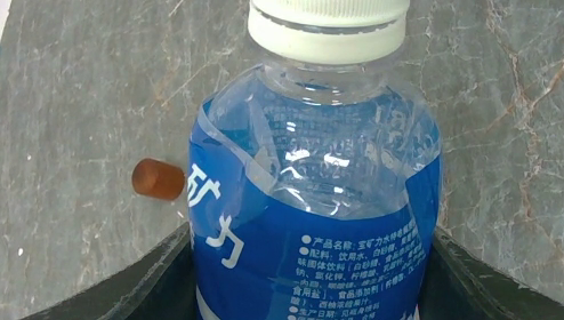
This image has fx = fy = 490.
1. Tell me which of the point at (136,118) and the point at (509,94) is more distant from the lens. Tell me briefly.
The point at (136,118).
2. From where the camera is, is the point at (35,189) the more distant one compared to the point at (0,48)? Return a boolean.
false
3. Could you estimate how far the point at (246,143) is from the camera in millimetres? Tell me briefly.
Estimated at 102 millimetres.
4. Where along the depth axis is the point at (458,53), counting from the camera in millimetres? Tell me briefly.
Maybe 304 millimetres.
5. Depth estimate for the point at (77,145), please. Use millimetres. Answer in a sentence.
The point at (77,145) sits about 493 millimetres away.
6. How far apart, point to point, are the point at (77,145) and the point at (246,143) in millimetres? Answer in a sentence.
That's roughly 435 millimetres.
